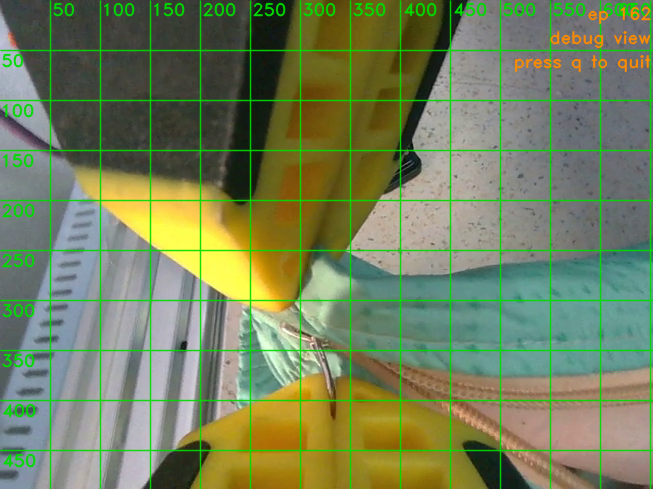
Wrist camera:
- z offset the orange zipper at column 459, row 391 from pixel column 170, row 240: 2.1 inches.
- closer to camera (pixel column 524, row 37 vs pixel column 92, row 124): Pixel column 92, row 124.
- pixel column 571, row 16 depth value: 12.3 inches.
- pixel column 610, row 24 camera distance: 11.8 inches.
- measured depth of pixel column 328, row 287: 3.3 inches.
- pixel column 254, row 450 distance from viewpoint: 2.7 inches.
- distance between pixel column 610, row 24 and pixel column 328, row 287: 13.9 inches.
